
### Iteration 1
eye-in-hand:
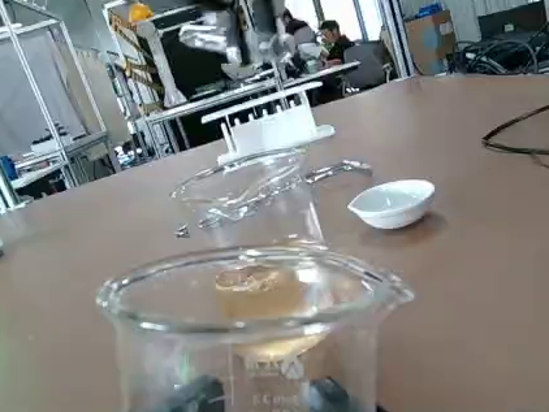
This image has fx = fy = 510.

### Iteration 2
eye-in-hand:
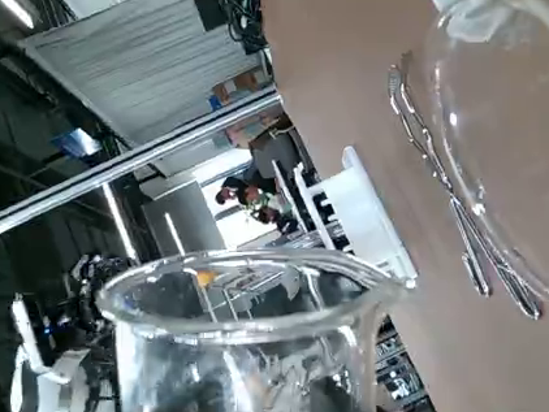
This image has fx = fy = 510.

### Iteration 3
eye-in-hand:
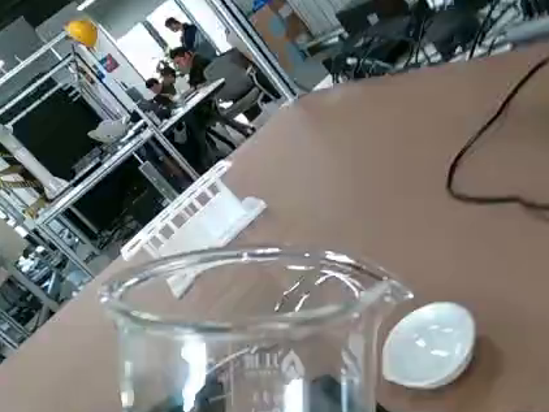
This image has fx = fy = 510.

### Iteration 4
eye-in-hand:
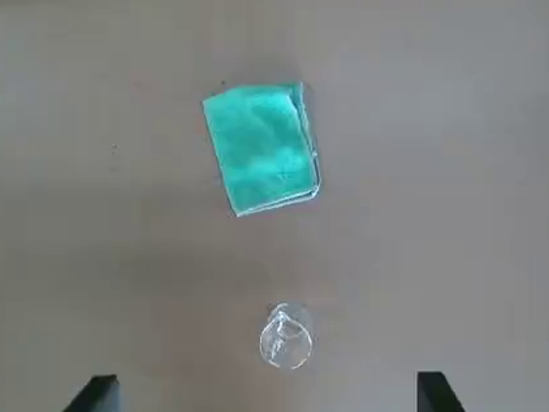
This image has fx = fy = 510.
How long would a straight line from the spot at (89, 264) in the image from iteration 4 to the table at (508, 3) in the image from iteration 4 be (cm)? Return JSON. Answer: {"result_cm": 60.4}
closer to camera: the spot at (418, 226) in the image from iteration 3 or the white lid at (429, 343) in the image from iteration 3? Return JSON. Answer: {"result": "white lid at (429, 343) in the image from iteration 3"}
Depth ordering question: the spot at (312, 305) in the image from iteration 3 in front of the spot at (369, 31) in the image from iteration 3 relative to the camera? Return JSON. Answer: {"result": true}
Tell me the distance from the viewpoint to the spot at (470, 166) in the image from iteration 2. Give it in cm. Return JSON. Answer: {"result_cm": 38.0}
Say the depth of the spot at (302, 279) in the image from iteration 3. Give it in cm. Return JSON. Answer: {"result_cm": 15.1}
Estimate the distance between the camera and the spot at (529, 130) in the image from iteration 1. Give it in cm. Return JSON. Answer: {"result_cm": 54.4}
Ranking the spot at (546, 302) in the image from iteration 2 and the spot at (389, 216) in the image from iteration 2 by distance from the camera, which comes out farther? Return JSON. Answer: {"result": "spot at (389, 216) in the image from iteration 2"}
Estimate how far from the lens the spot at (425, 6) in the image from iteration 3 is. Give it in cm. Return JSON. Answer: {"result_cm": 108.7}
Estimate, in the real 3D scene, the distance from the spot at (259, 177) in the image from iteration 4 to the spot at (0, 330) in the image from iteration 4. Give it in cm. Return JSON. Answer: {"result_cm": 40.3}
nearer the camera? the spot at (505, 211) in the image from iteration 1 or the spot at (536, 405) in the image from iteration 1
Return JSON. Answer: {"result": "spot at (536, 405) in the image from iteration 1"}
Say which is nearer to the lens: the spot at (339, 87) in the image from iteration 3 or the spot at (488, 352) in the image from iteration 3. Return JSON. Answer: {"result": "spot at (488, 352) in the image from iteration 3"}
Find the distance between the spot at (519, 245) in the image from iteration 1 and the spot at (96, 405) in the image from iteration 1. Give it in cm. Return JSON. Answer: {"result_cm": 27.0}
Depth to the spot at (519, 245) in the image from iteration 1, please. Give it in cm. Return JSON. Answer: {"result_cm": 30.8}
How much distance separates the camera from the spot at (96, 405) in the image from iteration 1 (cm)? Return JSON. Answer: {"result_cm": 29.3}
